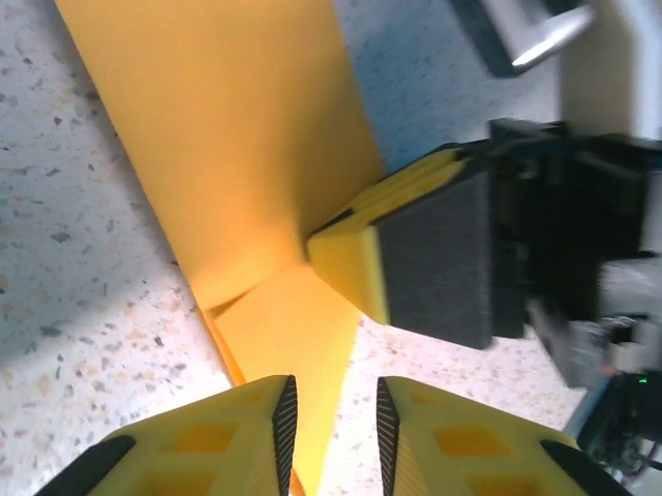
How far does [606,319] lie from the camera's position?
0.103 metres

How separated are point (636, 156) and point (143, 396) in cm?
15.4

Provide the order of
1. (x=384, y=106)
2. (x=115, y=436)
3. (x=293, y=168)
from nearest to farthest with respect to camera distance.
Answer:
(x=115, y=436)
(x=293, y=168)
(x=384, y=106)

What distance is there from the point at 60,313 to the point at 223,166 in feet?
0.216

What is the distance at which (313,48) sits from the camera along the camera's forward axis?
0.156 meters

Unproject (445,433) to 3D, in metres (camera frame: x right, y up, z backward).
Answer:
(0.019, -0.032, -0.068)

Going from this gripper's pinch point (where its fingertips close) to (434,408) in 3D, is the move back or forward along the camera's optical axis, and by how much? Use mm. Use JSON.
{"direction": "back", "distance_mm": 21}

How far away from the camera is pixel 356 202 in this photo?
6.36 inches

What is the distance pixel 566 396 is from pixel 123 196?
34.2 centimetres

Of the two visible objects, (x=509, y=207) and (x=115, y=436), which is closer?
(x=115, y=436)

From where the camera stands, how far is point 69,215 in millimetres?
112

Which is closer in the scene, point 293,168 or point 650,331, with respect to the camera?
point 650,331

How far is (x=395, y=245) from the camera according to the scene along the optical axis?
122 mm

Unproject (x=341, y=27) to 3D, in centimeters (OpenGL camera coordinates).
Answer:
(0.4, 9.0, -16.4)

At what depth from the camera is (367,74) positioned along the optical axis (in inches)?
6.82

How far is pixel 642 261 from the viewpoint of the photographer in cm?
9.4

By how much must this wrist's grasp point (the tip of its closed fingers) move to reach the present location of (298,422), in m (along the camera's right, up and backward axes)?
(-0.014, -0.036, -0.069)

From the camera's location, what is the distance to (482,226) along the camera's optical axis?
0.116 meters

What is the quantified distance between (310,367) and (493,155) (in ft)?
0.345

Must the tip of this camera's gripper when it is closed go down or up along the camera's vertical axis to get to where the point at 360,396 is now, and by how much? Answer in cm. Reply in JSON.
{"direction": "down", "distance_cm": 3.3}

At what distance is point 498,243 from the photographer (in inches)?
4.79

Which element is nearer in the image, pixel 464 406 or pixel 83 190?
pixel 464 406

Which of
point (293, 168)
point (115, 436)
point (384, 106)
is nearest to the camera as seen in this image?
point (115, 436)

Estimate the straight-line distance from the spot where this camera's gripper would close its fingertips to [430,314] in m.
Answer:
0.049

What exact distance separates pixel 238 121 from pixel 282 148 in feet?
0.063

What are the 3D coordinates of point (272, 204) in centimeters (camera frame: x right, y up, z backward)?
(-2.2, 1.6, -14.9)

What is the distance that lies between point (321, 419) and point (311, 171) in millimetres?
103
